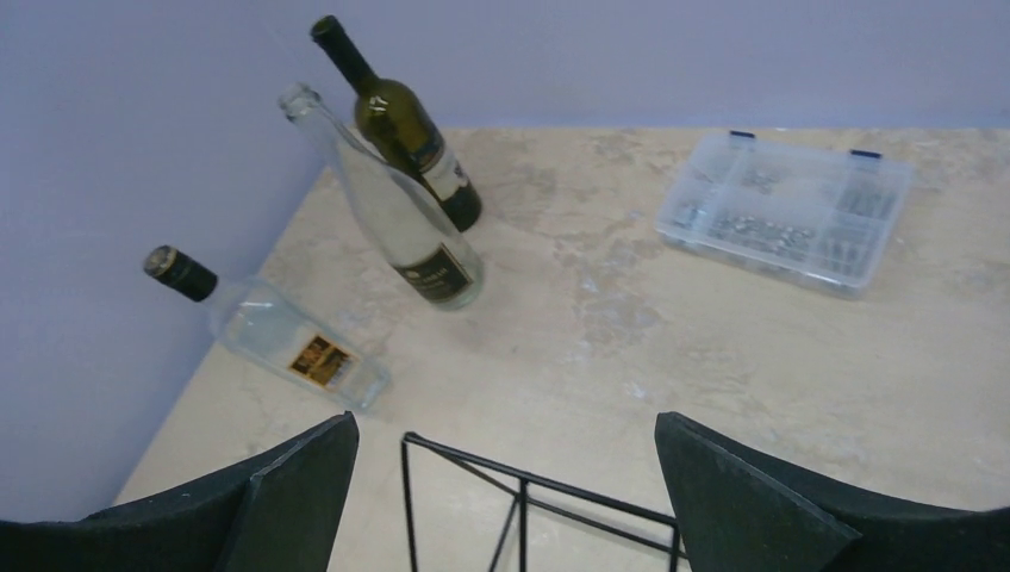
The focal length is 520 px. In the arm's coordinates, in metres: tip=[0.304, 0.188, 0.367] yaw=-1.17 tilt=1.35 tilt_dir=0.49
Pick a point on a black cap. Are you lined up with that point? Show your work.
Black cap: at (173, 268)
Going straight down, the gripper lands at: (666, 562)
Gap right in the picture ≈ -0.309 m
Gap up in the picture ≈ 0.190 m
Picture right, in the arm's axes = (cos(yaw), sin(yaw)) = (cos(-1.17), sin(-1.17)) = (0.390, -0.921)
Picture up, in the arm's axes = (-sin(yaw), cos(yaw)) = (0.921, 0.390)
Move = gap right · picture right + gap up · picture up = -0.309 · (0.390, -0.921) + 0.190 · (0.921, 0.390) = (0.054, 0.359) m
New position = tip + move = (0.304, 0.188) + (0.054, 0.359) = (0.358, 0.547) m
Length of the move = √(0.054² + 0.359²) = 0.363 m
Lined up (within 0.02 m)? 0.363 ≥ 0.02, so no
